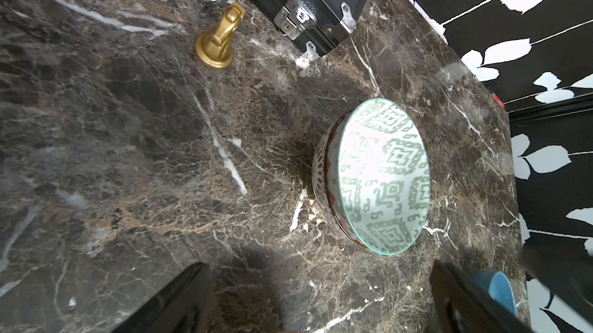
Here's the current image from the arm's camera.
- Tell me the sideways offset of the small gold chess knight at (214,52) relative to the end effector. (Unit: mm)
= 79 to the left
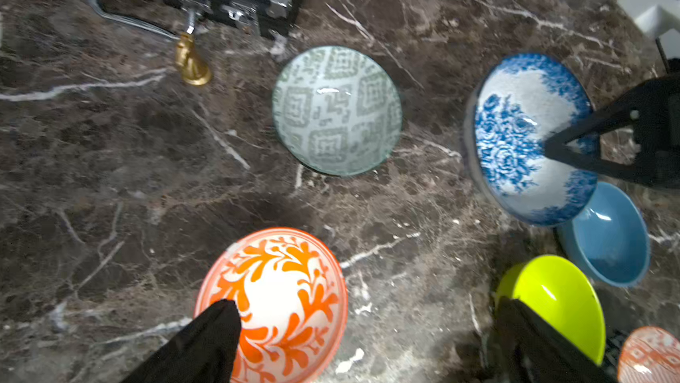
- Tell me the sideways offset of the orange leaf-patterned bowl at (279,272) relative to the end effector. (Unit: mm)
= 82 to the left
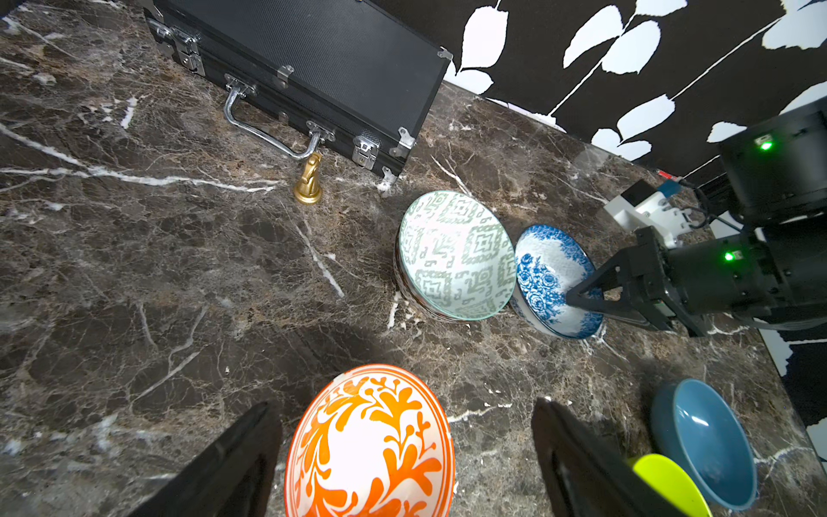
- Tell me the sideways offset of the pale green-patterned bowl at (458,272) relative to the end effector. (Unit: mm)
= 55 to the right
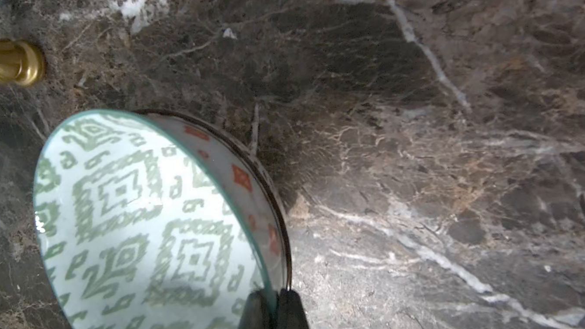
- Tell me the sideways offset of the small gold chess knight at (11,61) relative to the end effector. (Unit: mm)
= 165 to the left
